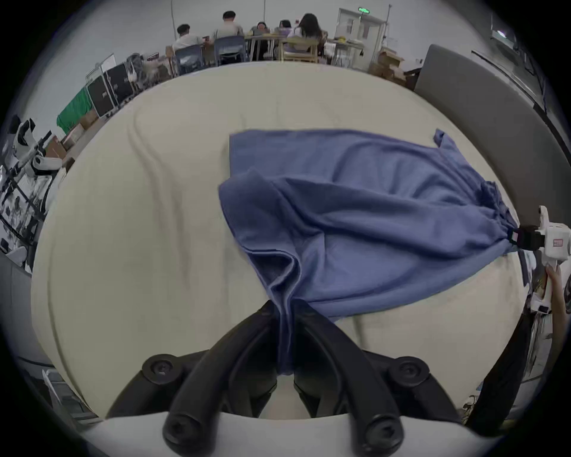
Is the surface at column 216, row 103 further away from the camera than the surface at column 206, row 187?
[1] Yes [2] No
[1]

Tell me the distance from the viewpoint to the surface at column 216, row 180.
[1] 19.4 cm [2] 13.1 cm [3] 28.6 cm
[1]

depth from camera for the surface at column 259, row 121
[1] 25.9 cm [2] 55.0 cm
[1]

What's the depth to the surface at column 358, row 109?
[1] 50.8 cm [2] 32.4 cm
[2]

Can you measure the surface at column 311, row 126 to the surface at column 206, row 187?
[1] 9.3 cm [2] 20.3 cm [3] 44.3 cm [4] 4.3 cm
[2]

